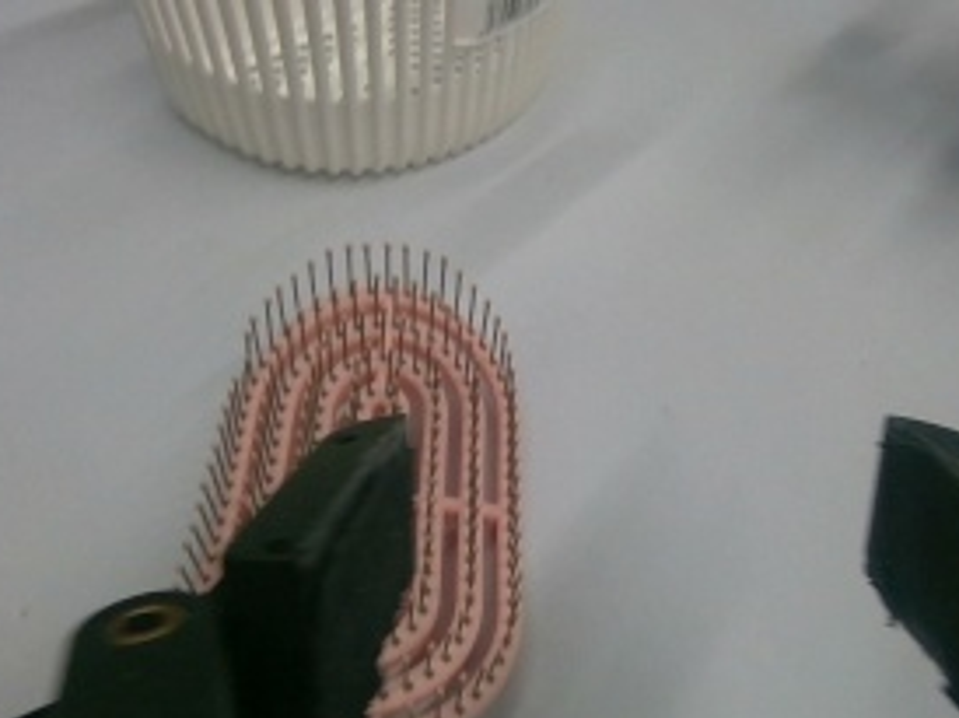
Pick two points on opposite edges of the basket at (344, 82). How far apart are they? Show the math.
Real size ≈ 12.4 cm
Edge pixels: (162, 87), (533, 87)
Size in the image = 533 − 162 = 371 px
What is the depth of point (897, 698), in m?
0.188
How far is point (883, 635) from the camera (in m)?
0.197
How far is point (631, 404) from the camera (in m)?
0.228
